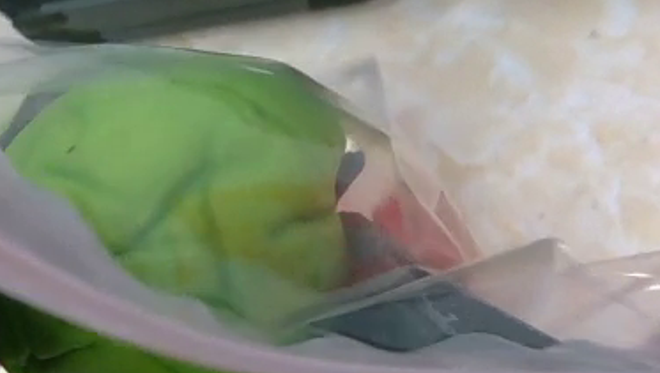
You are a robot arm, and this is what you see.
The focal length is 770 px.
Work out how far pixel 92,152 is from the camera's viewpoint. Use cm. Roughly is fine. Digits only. 11
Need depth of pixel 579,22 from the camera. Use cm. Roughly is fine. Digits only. 38
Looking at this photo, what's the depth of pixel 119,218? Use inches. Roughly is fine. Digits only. 4
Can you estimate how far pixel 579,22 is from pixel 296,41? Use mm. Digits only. 136
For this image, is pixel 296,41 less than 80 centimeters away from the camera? yep
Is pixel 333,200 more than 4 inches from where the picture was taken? yep
